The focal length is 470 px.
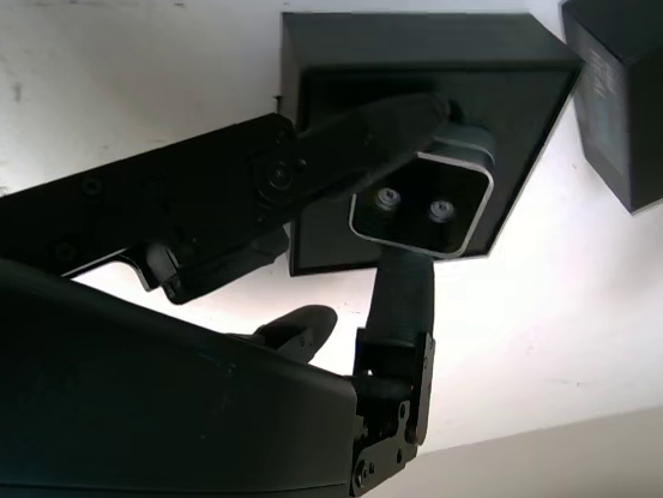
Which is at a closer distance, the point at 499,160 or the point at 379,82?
the point at 379,82

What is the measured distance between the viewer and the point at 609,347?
1.471ft

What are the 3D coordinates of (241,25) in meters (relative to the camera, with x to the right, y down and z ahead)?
(-0.028, -0.069, 0.147)

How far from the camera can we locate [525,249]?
0.281 metres

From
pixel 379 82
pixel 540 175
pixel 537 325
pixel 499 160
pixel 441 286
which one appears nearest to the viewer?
pixel 379 82

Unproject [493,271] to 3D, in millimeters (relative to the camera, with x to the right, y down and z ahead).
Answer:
(100, 14, 294)

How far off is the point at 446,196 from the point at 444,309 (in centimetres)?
19.2

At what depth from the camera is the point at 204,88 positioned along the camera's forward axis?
0.527 ft

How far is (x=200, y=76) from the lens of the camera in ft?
0.514

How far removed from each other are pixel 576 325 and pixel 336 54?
0.346 meters

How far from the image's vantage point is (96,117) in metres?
0.160

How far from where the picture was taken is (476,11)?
15.8 cm

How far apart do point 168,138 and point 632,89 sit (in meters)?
0.156

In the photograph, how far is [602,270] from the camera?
322 mm

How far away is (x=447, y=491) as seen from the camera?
0.811 m

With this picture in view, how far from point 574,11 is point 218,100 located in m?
0.123

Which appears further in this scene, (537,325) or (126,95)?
(537,325)

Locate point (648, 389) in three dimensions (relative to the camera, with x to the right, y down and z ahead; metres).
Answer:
(0.408, 0.181, 0.606)

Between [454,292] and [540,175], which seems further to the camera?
[454,292]

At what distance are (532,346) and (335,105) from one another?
13.57 inches

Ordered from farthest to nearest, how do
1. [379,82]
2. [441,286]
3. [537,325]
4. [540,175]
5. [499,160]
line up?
[537,325] > [441,286] > [540,175] > [499,160] > [379,82]

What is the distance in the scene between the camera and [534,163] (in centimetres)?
16.7

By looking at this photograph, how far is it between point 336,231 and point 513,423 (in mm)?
542
